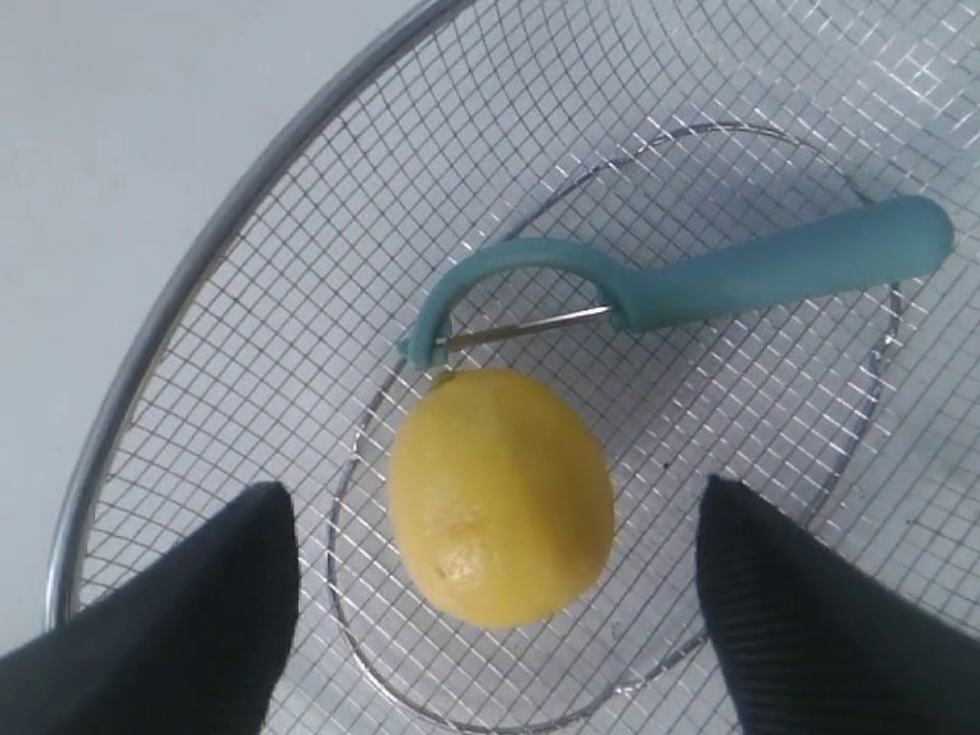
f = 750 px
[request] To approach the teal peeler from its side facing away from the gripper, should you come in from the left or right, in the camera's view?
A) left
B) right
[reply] B
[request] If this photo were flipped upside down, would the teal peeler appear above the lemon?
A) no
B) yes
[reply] A
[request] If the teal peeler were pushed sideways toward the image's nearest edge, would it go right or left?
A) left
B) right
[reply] B
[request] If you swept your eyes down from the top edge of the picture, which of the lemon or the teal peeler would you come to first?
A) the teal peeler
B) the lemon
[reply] A
